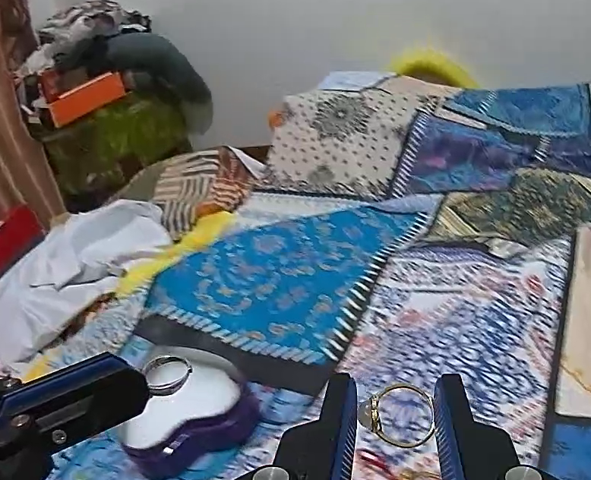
Relative to the camera, the surface at (238, 172) sits at a depth of 117 cm.
Relative to the camera, the surface at (249, 11) sits at a depth of 159 cm.
Relative to the camera, the surface at (497, 19) sits at a depth of 126 cm.
